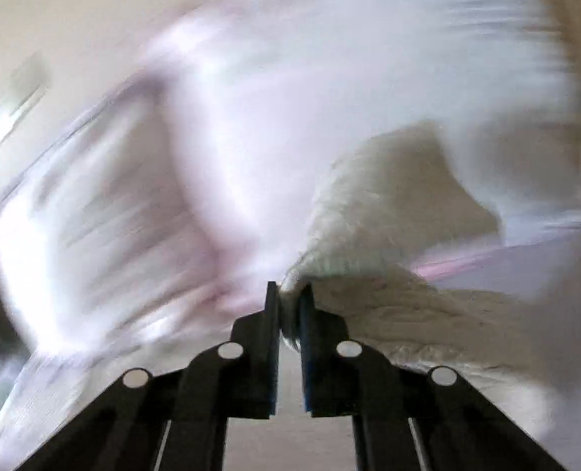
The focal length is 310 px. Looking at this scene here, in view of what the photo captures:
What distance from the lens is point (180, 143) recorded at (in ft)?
0.87

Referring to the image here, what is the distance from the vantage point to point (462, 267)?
254 millimetres

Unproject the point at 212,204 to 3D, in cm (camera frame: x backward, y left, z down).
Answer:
(-28.1, 7.3, -2.8)

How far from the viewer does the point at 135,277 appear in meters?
0.28

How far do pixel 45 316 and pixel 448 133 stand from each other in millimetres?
511

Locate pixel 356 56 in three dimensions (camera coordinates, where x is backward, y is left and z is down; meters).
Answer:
(-0.178, -0.045, -0.120)

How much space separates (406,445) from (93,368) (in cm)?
43.5

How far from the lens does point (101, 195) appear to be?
0.867 feet

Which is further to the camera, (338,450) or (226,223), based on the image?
(226,223)

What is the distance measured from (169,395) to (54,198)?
1.072ft

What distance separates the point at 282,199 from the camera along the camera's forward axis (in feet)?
0.80

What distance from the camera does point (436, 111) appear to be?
7.16 inches

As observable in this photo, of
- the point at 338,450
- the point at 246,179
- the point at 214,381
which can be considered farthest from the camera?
the point at 246,179

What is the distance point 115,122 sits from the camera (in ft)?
0.83

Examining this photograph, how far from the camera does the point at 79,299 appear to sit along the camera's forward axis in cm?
29.5

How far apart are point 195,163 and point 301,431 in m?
0.25

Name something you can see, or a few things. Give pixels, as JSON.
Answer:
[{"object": "cream knit garment", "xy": [391, 305]}]

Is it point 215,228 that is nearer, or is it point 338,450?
point 338,450
